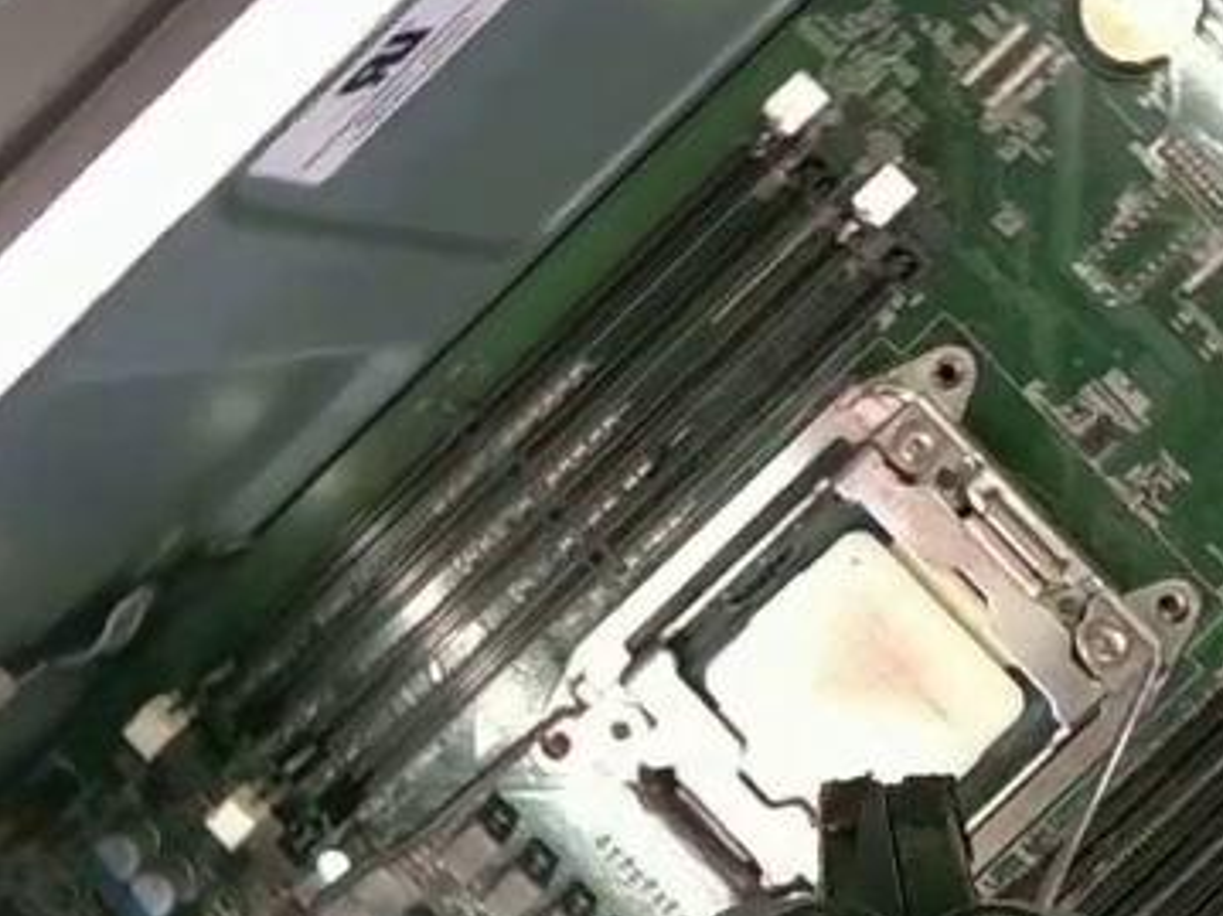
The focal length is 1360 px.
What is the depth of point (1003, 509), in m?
0.227
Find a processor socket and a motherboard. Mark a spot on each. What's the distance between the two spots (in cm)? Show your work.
Processor socket: at (873, 611), depth ≈ 22.6 cm
Motherboard: at (1078, 403), depth ≈ 23.3 cm
Gap in the image plane ≈ 4.9 cm
Depth gap = 23.3 − 22.6 = 0.7 cm
Straight-line distance = √(gap in the image plane² + depth gap²) = √(4.9² + 0.7²) = 4.9 cm
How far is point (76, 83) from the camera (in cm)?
8.5
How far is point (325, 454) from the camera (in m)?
0.236
